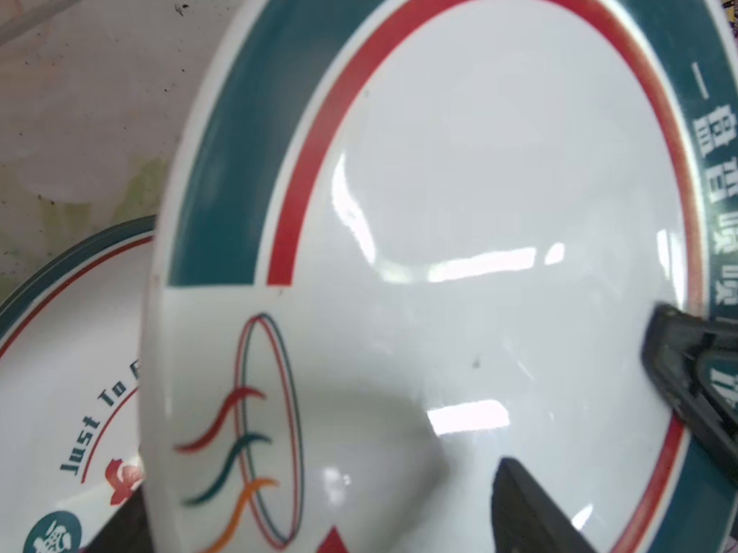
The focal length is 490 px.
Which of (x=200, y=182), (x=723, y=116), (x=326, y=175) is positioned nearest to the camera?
(x=200, y=182)

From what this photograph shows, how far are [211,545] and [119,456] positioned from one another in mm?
143

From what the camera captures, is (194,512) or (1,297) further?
(1,297)

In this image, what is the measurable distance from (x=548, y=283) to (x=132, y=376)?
0.519 feet

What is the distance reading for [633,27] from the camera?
5.03 inches

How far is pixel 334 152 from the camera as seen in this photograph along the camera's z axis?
82 mm

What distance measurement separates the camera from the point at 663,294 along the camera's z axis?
15.5 centimetres

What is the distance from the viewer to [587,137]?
0.418 ft

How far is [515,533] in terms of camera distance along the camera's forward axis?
94 millimetres

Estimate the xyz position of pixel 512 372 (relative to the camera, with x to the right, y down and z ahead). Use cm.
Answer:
(3.4, 2.0, 12.2)

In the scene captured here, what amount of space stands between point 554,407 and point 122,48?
0.225 metres

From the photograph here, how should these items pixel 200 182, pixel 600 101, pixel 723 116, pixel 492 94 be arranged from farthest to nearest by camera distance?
pixel 723 116
pixel 600 101
pixel 492 94
pixel 200 182

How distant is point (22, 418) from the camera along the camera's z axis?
0.163 m

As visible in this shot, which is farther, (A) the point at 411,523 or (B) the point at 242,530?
(A) the point at 411,523

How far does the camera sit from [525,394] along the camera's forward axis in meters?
0.126

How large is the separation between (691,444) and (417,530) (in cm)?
10.0

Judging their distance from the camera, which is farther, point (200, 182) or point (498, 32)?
point (498, 32)

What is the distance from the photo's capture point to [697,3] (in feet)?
0.433

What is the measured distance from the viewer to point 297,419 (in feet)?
0.272

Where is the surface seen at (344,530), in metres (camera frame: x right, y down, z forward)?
(-0.005, 0.042, 0.095)

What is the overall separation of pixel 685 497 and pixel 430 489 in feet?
0.307

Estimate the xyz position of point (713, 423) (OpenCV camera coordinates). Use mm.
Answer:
(96, 37, 149)

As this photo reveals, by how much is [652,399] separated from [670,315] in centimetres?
2.4
